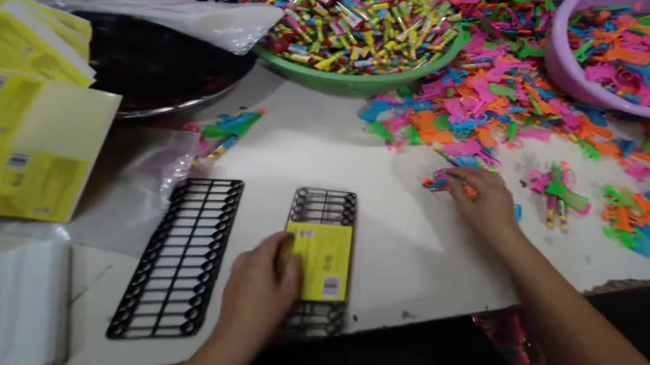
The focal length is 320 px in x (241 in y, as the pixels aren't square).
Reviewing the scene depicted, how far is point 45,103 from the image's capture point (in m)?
0.41

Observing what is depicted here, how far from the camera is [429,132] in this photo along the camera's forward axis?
0.50 metres

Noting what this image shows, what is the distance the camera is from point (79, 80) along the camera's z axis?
0.40 metres

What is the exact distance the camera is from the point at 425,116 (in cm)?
50.5

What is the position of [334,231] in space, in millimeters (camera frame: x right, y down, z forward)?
(15, 77, 436)

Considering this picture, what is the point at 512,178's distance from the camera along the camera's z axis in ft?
1.57

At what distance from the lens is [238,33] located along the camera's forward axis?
0.36 meters

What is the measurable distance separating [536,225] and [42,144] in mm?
648

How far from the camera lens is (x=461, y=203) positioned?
14.88 inches

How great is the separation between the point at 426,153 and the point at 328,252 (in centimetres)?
23.5

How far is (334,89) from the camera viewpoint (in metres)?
0.47

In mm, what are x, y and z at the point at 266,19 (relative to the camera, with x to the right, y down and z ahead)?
(-76, -265, 364)

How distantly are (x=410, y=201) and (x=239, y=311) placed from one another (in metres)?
0.25

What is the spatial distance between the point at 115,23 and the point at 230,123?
0.21 m

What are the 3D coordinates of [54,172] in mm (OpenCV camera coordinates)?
(-311, -25, 446)

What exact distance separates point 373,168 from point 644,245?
41.7 cm

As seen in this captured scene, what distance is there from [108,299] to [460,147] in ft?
1.62

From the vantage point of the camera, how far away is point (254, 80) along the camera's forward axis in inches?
21.18
